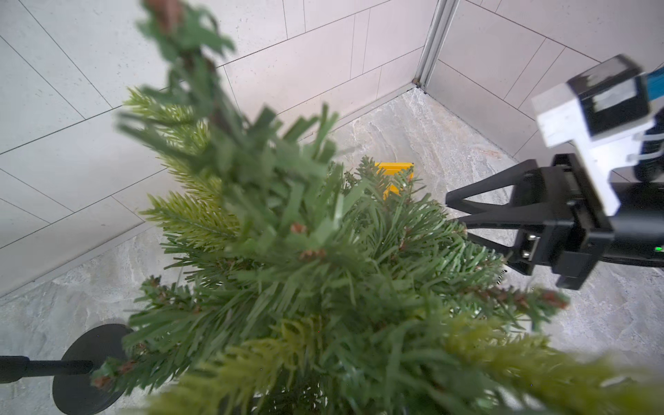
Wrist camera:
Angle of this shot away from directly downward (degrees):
29
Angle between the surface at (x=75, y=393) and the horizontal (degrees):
7
